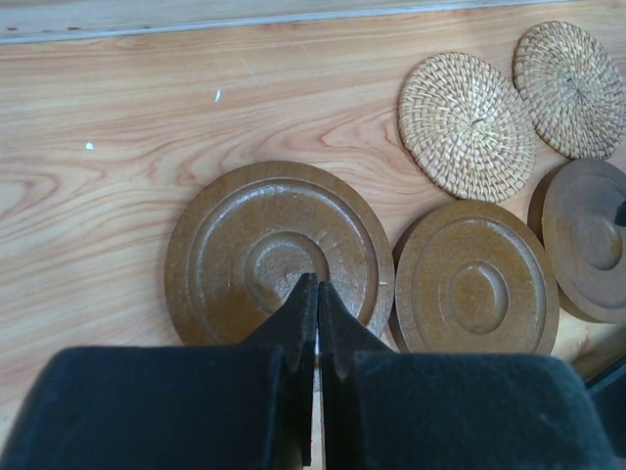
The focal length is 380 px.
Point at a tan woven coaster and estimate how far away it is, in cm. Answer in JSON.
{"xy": [568, 80], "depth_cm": 27.2}
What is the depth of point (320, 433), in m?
0.060
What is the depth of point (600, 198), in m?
0.255
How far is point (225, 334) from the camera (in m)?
0.167
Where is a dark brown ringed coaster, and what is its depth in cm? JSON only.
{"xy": [577, 201], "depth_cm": 24.9}
